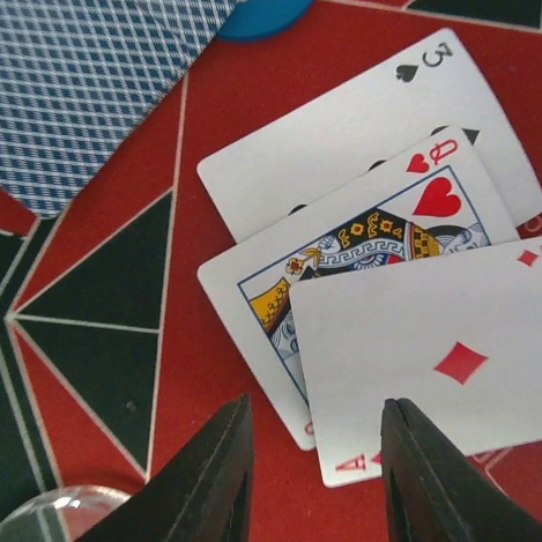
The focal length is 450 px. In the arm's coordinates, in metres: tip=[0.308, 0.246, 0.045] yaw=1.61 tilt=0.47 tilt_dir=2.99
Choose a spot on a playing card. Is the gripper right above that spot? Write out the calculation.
Playing card: at (483, 334)
Where the gripper would land: (306, 385)
Error right in the picture ≈ 0.051 m
Error up in the picture ≈ 0.014 m
Picture right, in the arm's axes = (cos(yaw), sin(yaw)) = (cos(1.61), sin(1.61)) = (-0.039, 0.999)
Picture up, in the arm's axes = (-sin(yaw), cos(yaw)) = (-0.999, -0.039)
Move = error right * picture right + error up * picture up = 0.051 * (-0.039, 0.999) + 0.014 * (-0.999, -0.039) = (-0.016, 0.050) m
Target = tip + move = (0.308, 0.246) + (-0.016, 0.050) = (0.292, 0.296) m
Distance to move = sqrt((-0.016)^2 + 0.050^2) = 0.052 m
Lined up (within 0.02 m)? 0.052 >= 0.02, so no
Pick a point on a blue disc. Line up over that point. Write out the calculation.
Blue disc: at (272, 9)
Where the gripper would land: (306, 385)
Error right in the picture ≈ -0.010 m
Error up in the picture ≈ 0.105 m
Picture right, in the arm's axes = (cos(yaw), sin(yaw)) = (cos(1.61), sin(1.61)) = (-0.039, 0.999)
Picture up, in the arm's axes = (-sin(yaw), cos(yaw)) = (-0.999, -0.039)
Move = error right * picture right + error up * picture up = -0.010 * (-0.039, 0.999) + 0.105 * (-0.999, -0.039) = (-0.105, -0.014) m
Target = tip + move = (0.308, 0.246) + (-0.105, -0.014) = (0.203, 0.232) m
Distance to move = sqrt((-0.105)^2 + (-0.014)^2) = 0.106 m
Lined up before the move (within 0.02 m)? 0.106 >= 0.02, so no
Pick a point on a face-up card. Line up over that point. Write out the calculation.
Face-up card: at (403, 212)
Where the gripper would land: (306, 385)
Error right in the picture ≈ 0.027 m
Error up in the picture ≈ 0.049 m
Picture right, in the arm's axes = (cos(yaw), sin(yaw)) = (cos(1.61), sin(1.61)) = (-0.039, 0.999)
Picture up, in the arm's axes = (-sin(yaw), cos(yaw)) = (-0.999, -0.039)
Move = error right * picture right + error up * picture up = 0.027 * (-0.039, 0.999) + 0.049 * (-0.999, -0.039) = (-0.050, 0.025) m
Target = tip + move = (0.308, 0.246) + (-0.050, 0.025) = (0.258, 0.271) m
Distance to move = sqrt((-0.050)^2 + 0.025^2) = 0.056 m
Lined up before the move (within 0.02 m)? 0.056 >= 0.02, so no
